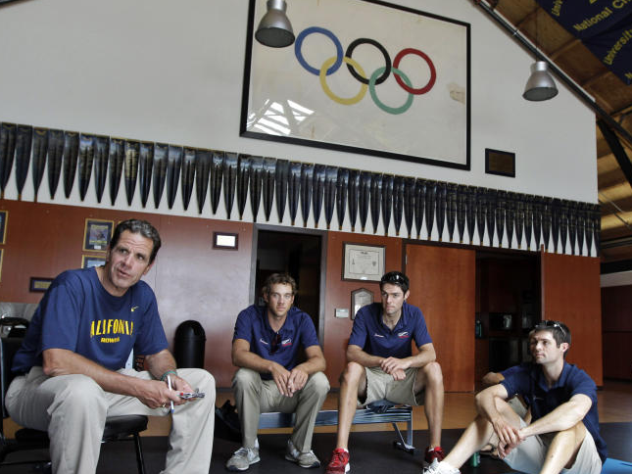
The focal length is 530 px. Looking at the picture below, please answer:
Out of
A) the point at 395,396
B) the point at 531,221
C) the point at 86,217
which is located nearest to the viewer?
the point at 395,396

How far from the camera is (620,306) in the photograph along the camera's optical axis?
419 inches

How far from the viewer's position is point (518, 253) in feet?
23.8

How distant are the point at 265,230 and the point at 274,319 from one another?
3242 millimetres

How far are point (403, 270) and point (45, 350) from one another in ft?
17.3

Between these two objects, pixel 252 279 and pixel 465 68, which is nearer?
pixel 252 279

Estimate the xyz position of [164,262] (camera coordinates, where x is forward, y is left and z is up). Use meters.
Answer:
(5.93, 1.63, -0.29)

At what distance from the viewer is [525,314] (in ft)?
27.1

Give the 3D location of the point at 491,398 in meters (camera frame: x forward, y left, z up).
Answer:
(2.33, -0.80, -0.73)

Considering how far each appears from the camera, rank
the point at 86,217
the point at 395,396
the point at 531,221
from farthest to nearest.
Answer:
the point at 531,221 > the point at 86,217 > the point at 395,396

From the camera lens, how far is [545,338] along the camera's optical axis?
2.30 m

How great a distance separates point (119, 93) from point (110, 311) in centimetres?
474

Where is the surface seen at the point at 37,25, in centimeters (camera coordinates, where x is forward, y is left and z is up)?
(607, 293, 223)

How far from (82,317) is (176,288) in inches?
161

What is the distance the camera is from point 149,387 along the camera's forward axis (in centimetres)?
181

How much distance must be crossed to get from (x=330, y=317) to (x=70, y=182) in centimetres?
317

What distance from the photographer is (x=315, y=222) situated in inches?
255

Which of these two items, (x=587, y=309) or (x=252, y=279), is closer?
(x=252, y=279)

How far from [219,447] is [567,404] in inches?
87.7

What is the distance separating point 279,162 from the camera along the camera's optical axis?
640 cm

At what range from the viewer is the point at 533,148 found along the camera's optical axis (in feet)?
24.7

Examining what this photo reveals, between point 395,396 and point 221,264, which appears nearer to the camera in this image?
point 395,396

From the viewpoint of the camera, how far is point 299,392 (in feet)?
9.77
